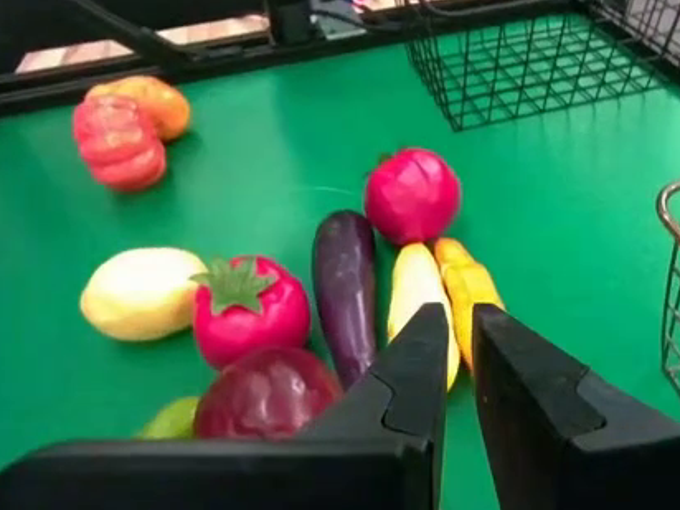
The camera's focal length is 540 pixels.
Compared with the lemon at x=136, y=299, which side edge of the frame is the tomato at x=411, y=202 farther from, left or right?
left

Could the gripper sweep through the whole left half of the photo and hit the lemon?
yes

